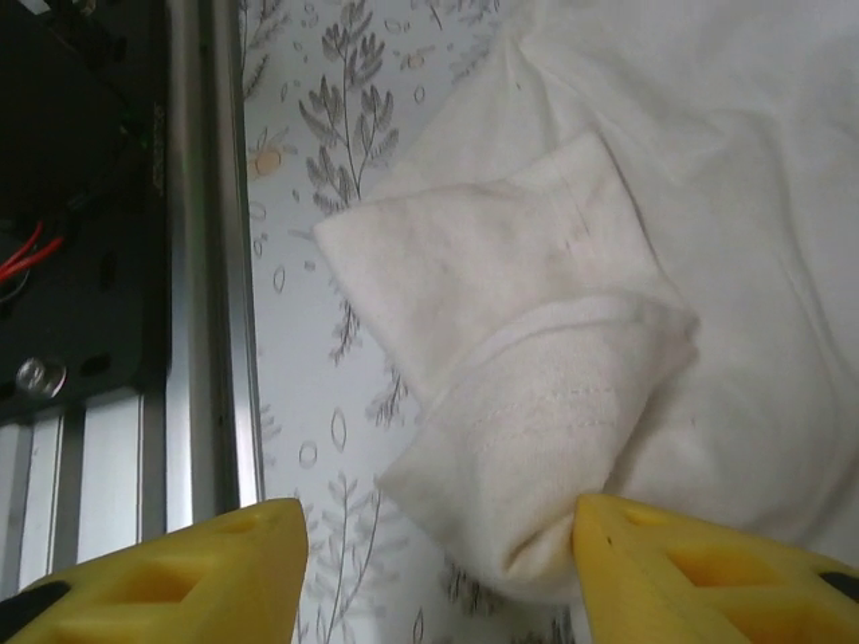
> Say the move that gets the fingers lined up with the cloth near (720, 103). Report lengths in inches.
Right: 3.6 inches / up: 2.5 inches
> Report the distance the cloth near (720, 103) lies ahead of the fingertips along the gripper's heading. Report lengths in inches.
4.2 inches
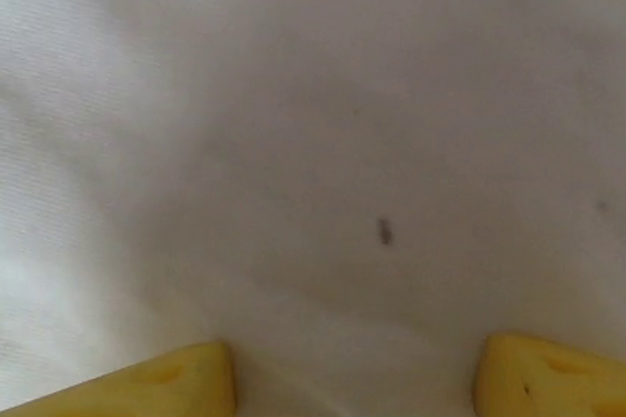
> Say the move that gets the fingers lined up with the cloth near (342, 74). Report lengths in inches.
Left: 0.1 inches / up: 1.7 inches
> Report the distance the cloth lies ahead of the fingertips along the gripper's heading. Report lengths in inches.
0.6 inches
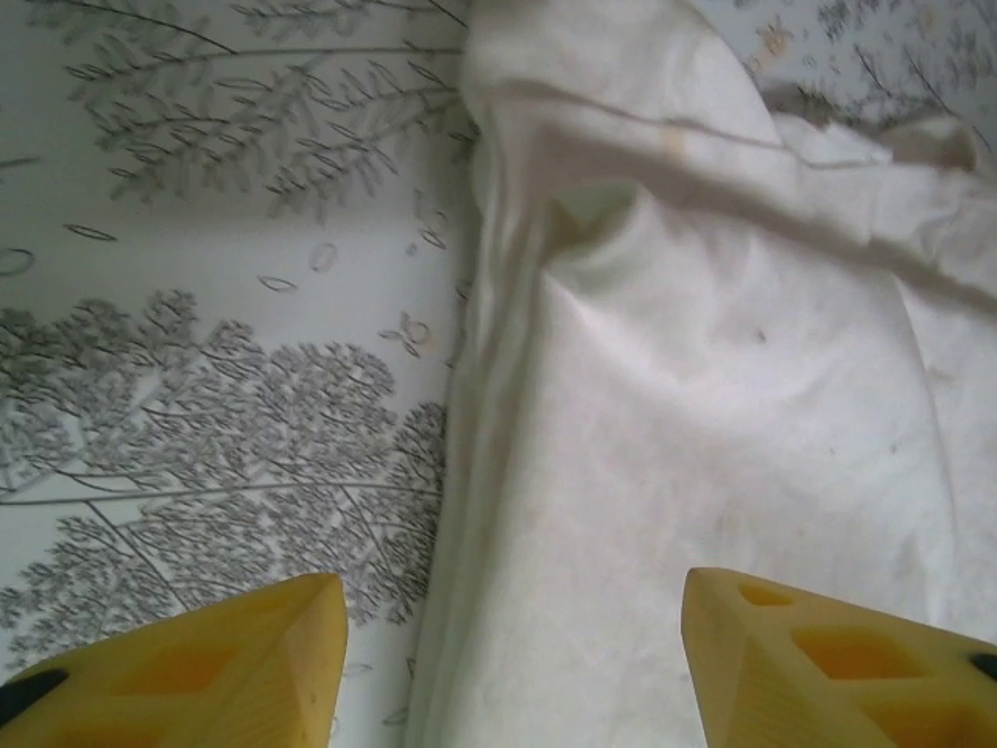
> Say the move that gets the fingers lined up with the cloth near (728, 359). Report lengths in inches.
Right: 2.2 inches / up: 0.3 inches
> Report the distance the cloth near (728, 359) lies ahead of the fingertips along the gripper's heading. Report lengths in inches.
2.8 inches
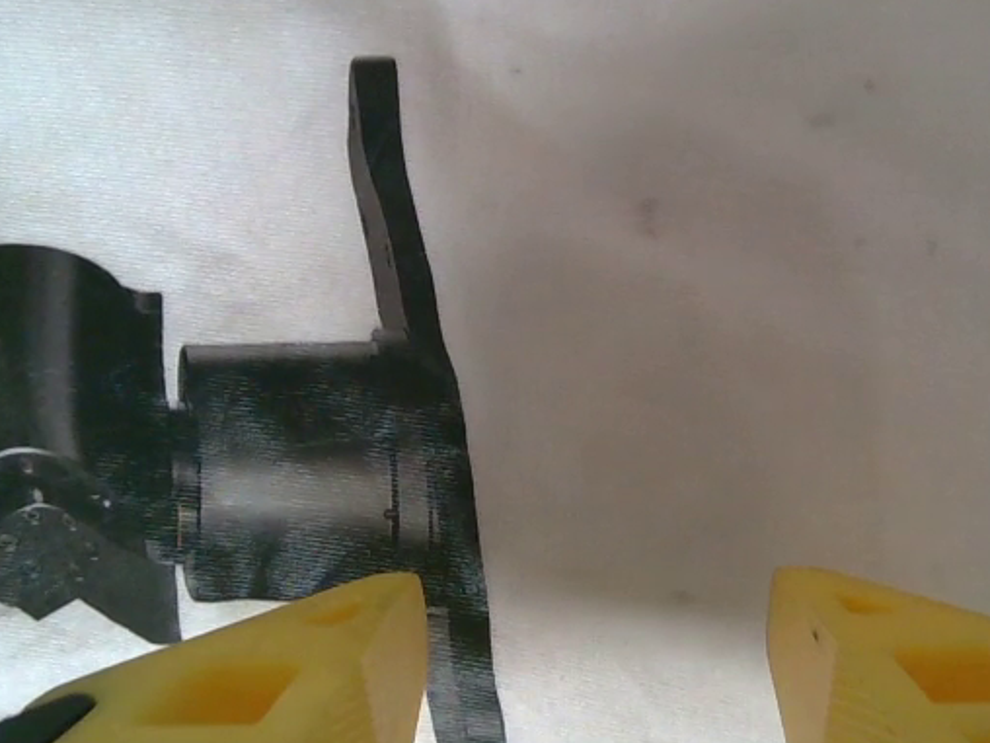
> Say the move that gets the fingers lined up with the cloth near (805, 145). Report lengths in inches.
Right: 1.1 inches / up: 1.9 inches
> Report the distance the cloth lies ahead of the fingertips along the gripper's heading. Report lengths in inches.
1.4 inches
